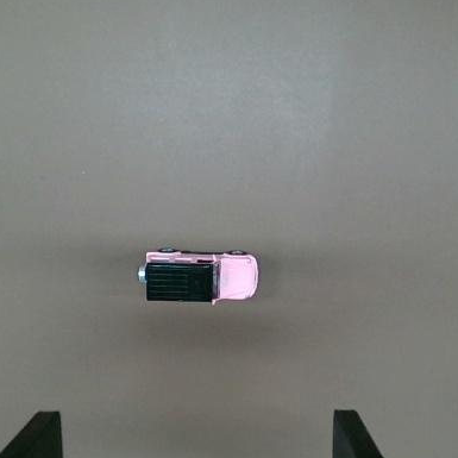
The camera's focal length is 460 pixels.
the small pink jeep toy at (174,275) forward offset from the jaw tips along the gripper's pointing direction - 32 centimetres
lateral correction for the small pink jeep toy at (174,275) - left by 5 centimetres
